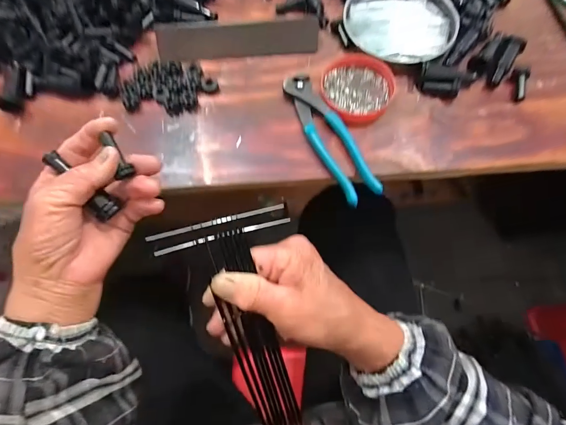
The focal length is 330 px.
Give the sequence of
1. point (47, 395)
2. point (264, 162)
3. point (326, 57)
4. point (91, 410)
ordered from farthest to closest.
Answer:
point (326, 57) → point (264, 162) → point (91, 410) → point (47, 395)

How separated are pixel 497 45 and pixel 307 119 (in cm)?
25.1

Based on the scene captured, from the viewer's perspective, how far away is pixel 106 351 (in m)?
0.250

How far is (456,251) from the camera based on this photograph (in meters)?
1.272

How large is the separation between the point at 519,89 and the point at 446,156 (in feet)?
0.407

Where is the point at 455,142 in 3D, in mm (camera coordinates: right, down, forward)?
(189, -77, 359)

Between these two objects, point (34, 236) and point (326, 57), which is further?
point (326, 57)

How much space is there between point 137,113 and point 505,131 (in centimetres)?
41.1

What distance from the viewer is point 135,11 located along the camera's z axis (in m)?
0.405

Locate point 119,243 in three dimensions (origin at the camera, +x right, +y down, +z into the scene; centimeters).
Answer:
(-13.9, 2.6, 27.8)

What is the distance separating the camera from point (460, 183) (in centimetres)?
120.0

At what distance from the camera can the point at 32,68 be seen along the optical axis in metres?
0.381

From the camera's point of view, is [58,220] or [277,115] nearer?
[58,220]

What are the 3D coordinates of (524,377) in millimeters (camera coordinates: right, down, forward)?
(618, 422, 836)

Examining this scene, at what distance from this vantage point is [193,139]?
1.182ft

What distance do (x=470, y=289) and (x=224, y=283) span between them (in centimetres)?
128.0

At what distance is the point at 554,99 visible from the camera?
0.376 meters

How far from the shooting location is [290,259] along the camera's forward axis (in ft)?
0.776

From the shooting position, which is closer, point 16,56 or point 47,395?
point 47,395

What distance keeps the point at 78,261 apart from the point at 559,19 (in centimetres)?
61.3

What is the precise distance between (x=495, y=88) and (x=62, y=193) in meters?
0.450

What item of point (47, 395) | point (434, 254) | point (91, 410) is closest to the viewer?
point (47, 395)

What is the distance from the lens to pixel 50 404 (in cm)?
21.8
